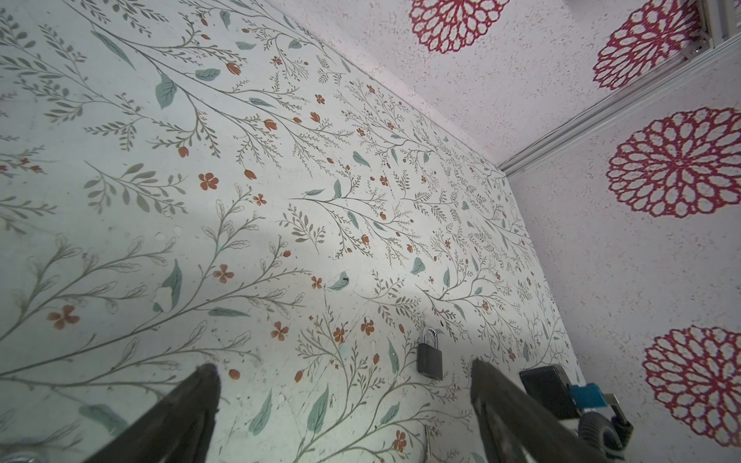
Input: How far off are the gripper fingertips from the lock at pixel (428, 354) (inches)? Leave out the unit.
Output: 8.8
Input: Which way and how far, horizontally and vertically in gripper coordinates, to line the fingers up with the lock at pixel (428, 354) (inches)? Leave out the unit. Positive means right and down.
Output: [3.5, 6.1]
